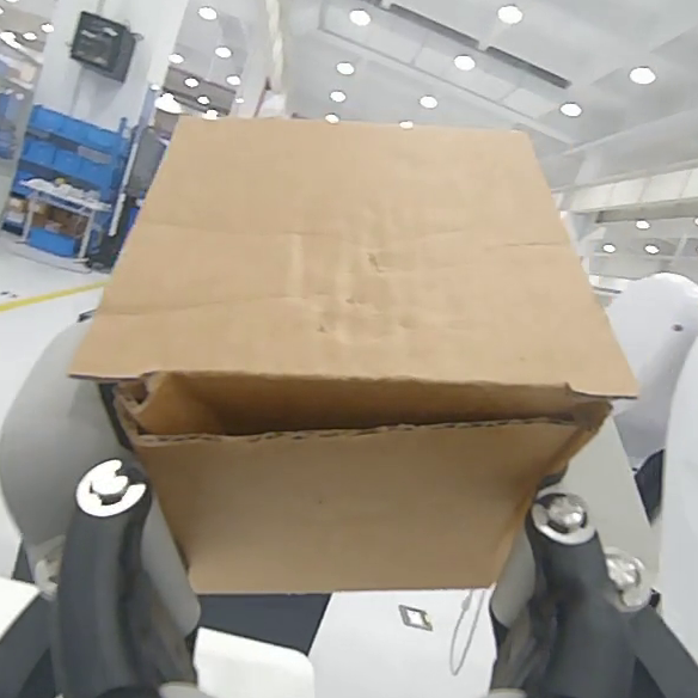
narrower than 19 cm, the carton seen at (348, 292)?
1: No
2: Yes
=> 2
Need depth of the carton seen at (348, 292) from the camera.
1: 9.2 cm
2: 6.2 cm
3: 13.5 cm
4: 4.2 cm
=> 1
